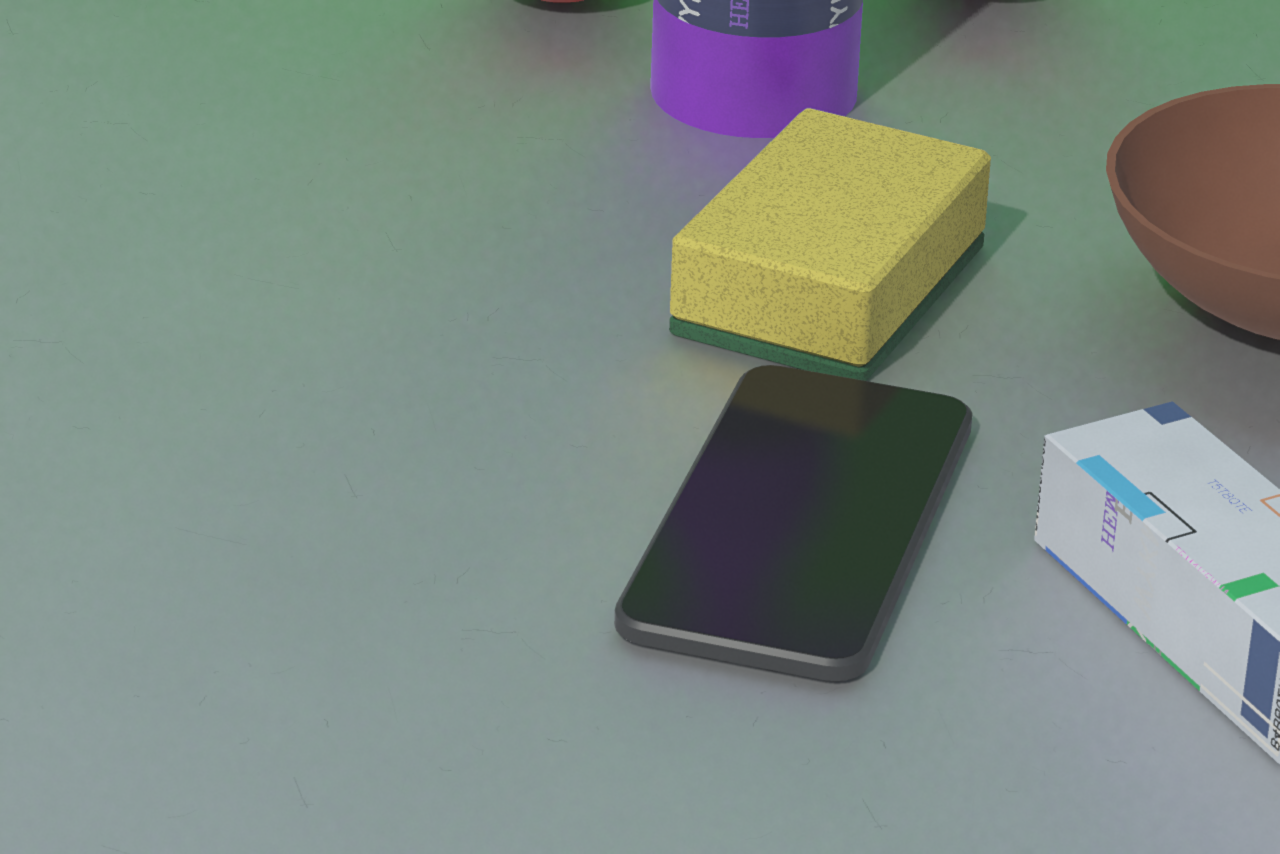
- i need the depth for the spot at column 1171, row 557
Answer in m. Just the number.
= 1.103
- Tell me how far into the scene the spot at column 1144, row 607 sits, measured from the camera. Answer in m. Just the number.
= 1.122
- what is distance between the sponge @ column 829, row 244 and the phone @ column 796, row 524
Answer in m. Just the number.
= 0.127
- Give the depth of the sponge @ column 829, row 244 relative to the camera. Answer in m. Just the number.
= 1.250
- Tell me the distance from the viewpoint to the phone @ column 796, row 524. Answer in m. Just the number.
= 1.160
